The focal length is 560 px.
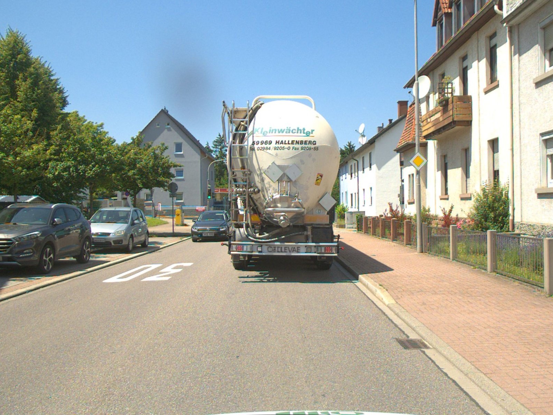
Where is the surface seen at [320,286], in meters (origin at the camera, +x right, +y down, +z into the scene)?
(0.88, 1.50, 11.17)

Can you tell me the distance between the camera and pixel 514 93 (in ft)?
55.9

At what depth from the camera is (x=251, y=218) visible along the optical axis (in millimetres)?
11852

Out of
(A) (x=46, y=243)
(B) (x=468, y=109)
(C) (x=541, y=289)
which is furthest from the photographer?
(B) (x=468, y=109)

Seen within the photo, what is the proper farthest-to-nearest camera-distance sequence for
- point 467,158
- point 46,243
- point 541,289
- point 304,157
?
point 467,158, point 46,243, point 304,157, point 541,289

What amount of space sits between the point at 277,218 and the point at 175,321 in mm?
4737

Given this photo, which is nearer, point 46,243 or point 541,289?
point 541,289

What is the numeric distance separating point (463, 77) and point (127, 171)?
18.1 m

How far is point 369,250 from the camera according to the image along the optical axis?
18.5 m

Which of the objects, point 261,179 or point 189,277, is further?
point 189,277

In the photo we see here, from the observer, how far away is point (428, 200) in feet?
89.1

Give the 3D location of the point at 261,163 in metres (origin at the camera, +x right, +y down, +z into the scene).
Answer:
(-0.31, -0.87, 11.64)

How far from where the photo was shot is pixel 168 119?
222 feet

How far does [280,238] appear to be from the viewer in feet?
39.0

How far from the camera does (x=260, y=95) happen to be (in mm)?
12302

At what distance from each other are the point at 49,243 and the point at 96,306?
19.0 feet

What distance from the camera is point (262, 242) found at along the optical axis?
11413 mm

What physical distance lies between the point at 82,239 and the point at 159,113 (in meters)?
53.4

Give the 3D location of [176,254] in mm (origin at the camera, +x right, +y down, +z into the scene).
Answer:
(-3573, 1615, 20150)

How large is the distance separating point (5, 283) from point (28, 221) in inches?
139

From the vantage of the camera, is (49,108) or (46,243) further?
(49,108)

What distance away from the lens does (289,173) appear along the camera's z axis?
11442 millimetres

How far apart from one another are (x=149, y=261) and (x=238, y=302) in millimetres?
9204
